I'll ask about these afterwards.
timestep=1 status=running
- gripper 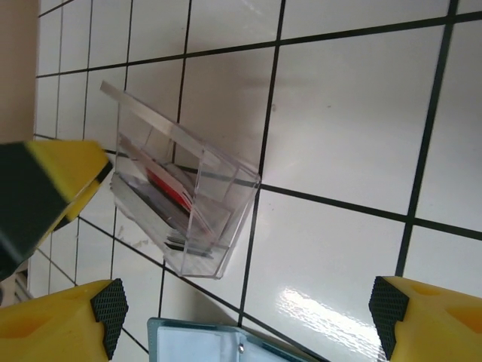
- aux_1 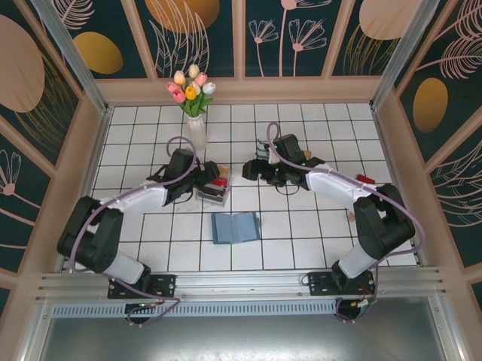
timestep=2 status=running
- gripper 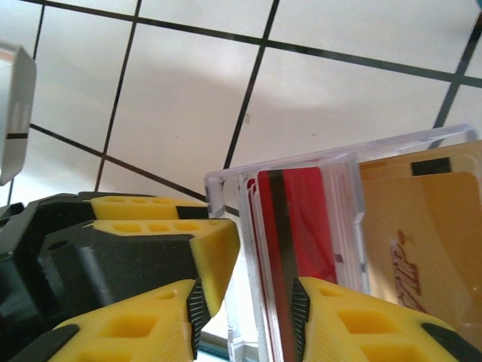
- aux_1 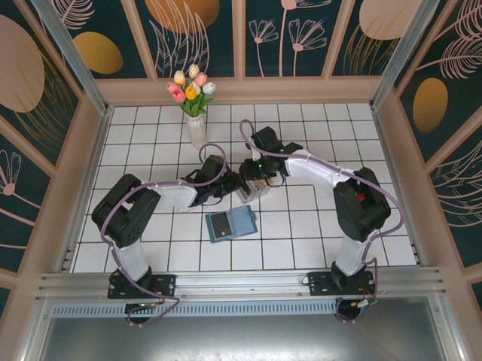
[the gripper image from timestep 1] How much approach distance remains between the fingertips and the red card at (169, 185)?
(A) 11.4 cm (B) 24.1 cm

A

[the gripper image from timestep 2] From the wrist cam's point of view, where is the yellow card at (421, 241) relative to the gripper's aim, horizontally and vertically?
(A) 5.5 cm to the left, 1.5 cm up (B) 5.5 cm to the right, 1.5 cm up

B

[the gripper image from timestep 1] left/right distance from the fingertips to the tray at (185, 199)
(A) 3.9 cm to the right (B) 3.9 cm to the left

B

